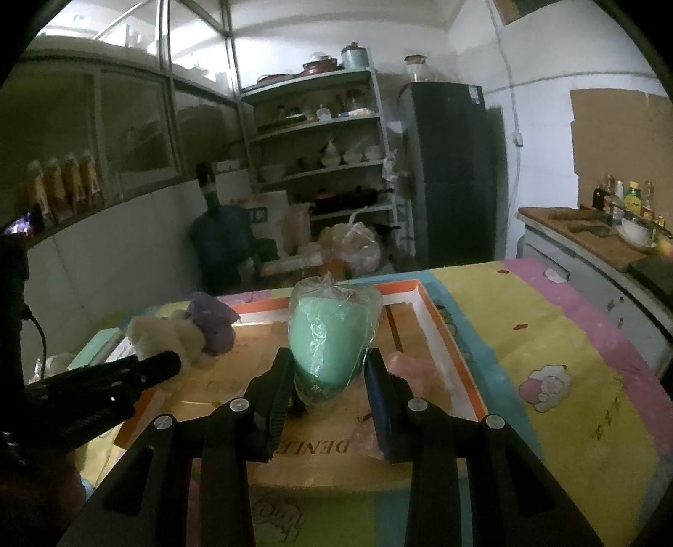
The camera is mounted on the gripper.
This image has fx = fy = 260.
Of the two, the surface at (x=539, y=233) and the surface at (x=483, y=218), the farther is the surface at (x=483, y=218).
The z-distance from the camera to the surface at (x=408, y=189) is 1.9 m.
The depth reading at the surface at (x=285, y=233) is 1.4 m.
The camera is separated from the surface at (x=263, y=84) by 1.4 m.
